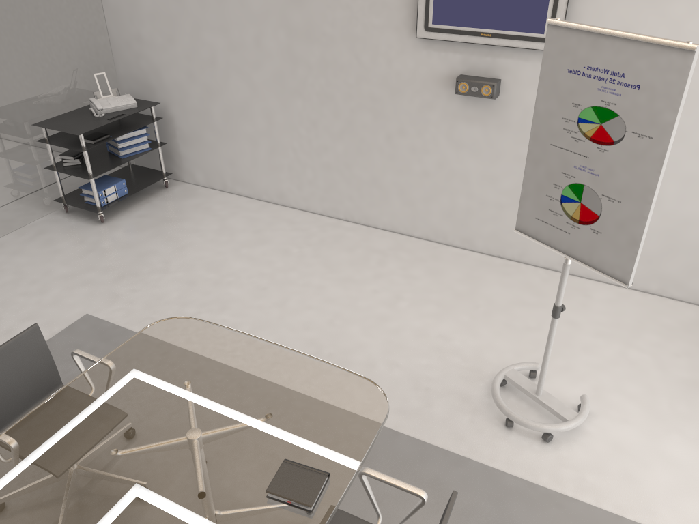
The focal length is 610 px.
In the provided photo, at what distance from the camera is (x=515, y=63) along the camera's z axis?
4181 mm

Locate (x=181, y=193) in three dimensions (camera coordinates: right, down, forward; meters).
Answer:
(-1.67, -0.68, 6.03)

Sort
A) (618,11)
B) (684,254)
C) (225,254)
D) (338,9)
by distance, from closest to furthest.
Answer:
1. (618,11)
2. (684,254)
3. (338,9)
4. (225,254)

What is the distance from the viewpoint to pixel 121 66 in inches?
233

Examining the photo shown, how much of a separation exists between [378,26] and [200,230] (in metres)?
2.30

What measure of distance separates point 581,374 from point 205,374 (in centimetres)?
234

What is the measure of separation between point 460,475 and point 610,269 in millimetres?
1281

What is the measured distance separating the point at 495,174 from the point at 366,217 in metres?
1.26

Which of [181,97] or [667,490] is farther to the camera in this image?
[181,97]

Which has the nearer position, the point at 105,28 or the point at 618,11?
the point at 618,11

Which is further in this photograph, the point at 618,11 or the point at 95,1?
the point at 95,1

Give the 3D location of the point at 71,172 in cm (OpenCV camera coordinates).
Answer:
(-245, -79, 534)

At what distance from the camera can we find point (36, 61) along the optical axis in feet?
17.0

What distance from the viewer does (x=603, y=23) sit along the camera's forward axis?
12.5ft

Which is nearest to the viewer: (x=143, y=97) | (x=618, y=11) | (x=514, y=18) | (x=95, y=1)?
(x=618, y=11)

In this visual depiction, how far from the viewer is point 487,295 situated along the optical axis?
4504 millimetres

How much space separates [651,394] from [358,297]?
6.61 ft

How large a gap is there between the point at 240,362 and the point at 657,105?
6.77 ft

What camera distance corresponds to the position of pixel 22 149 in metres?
5.26

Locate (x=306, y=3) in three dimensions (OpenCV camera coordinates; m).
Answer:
(-0.34, -2.01, 4.69)

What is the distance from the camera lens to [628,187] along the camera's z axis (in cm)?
259

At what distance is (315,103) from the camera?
5082mm

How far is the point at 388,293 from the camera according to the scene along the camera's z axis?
453cm
